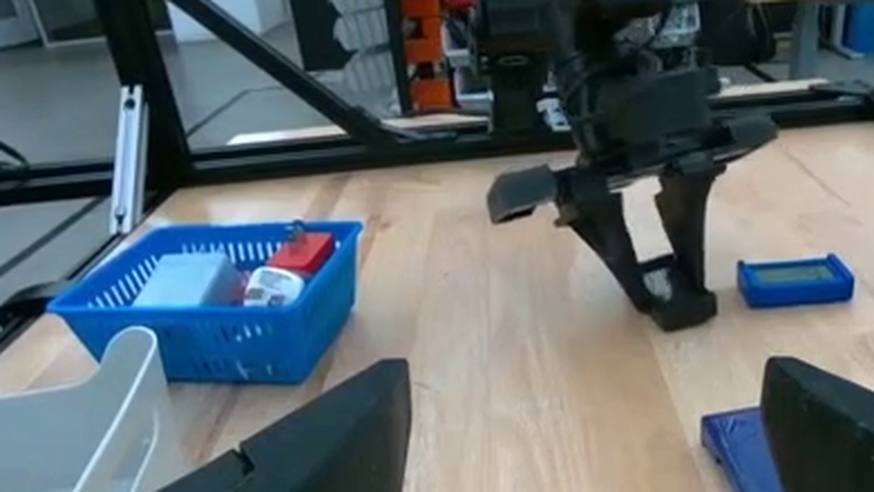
- gripper tip distance to the white bin near (32, 461): 0.329 m.
- the blue block near (732, 430) L/R of the jaws: Right.
- Up/down (gripper camera) from the gripper's centerline to the blue block near (732, 430): Down.
- lens-to-blue block near (732, 430) distance: 0.313 m.
